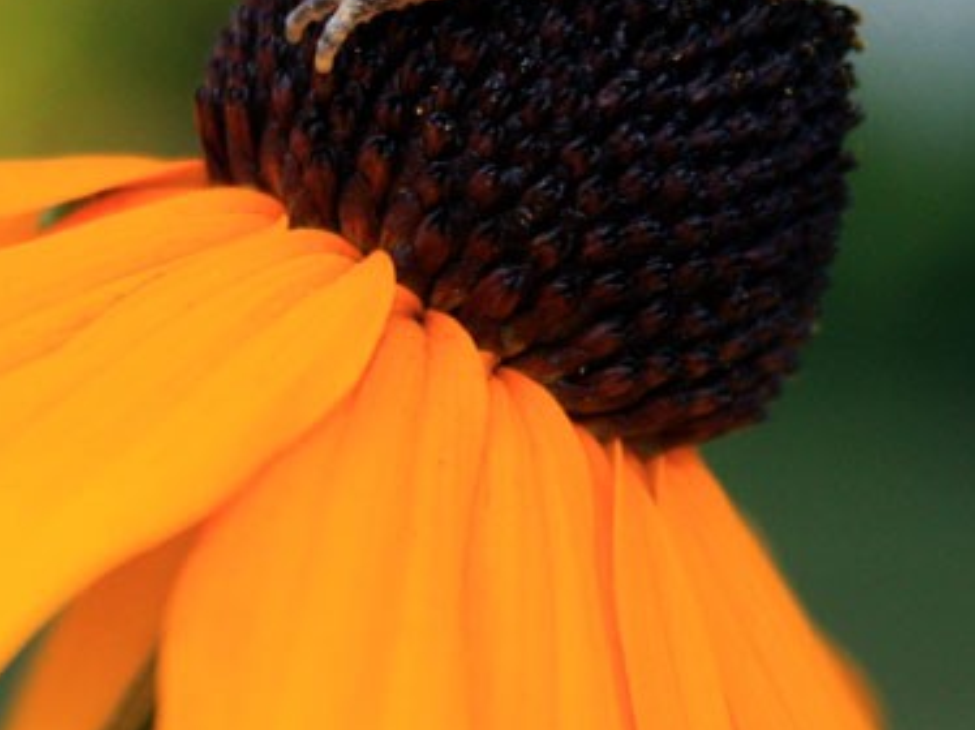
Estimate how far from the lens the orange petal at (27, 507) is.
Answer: 6.9 centimetres.
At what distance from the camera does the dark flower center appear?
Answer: 8.4 centimetres.
